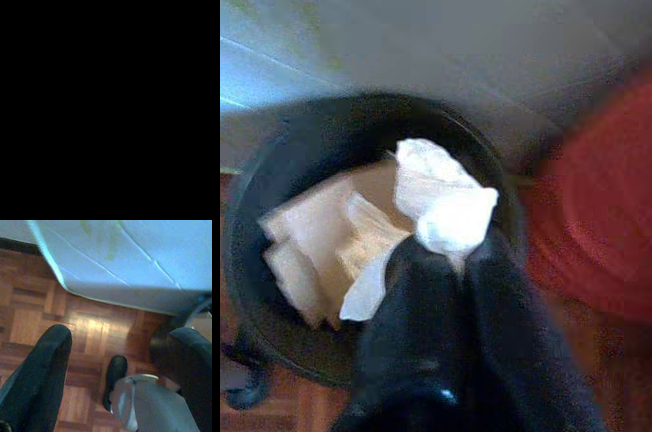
the point at (261,31) behind the crumpled tissue @ (447,206) (depth) ... 8.4 inches
the bin @ (270,174) depth ... 15.7 inches
deeper object, the red cushion @ (650,193) vs the point at (240,250) ... the point at (240,250)
the point at (412,177)-the point at (502,174) closer to camera ... the point at (412,177)
the point at (392,41) z distance from camera ... 11.9 inches
the point at (441,182) depth beyond the point at (513,301) ... 1.0 inches
